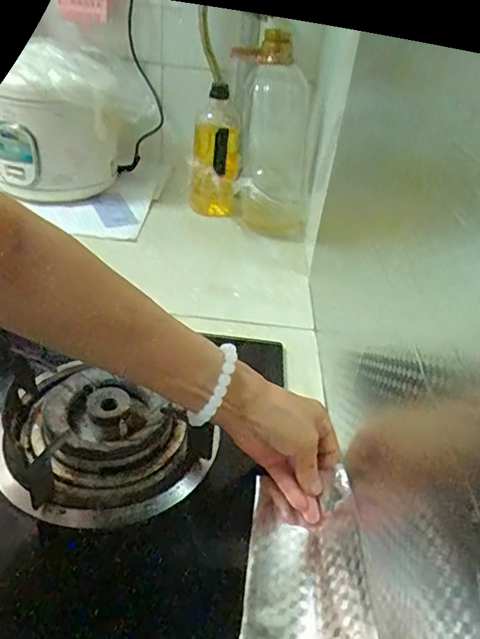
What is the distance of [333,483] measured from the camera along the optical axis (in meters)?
0.445

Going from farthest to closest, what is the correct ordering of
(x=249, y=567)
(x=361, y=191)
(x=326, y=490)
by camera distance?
(x=361, y=191)
(x=326, y=490)
(x=249, y=567)

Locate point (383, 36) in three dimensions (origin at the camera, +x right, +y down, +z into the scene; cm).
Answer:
(14.9, -29.4, 52.8)

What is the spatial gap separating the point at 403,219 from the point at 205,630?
0.518 meters

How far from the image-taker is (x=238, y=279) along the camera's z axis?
0.914 metres

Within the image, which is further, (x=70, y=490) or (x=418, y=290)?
(x=418, y=290)

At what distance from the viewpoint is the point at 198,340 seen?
1.338 ft

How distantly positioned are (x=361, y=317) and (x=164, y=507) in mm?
658

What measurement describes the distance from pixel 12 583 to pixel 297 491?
240 mm

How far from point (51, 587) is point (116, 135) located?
71.4cm

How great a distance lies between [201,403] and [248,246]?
0.525m

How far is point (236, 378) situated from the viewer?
0.412m

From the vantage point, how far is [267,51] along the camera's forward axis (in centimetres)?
76.2

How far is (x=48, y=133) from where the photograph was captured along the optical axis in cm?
82.8

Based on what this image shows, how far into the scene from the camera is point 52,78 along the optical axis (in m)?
0.769

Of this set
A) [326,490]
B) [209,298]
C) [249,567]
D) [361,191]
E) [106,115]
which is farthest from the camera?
[209,298]

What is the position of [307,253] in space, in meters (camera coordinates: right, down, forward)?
(0.113, -0.110, 0.853)

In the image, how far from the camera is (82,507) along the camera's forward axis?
1.406ft

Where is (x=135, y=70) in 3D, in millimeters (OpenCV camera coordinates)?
(-195, -466, 950)

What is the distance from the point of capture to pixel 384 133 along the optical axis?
601 millimetres

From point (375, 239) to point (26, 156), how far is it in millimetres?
573

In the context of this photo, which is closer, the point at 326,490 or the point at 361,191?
the point at 326,490

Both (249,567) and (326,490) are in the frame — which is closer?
(249,567)
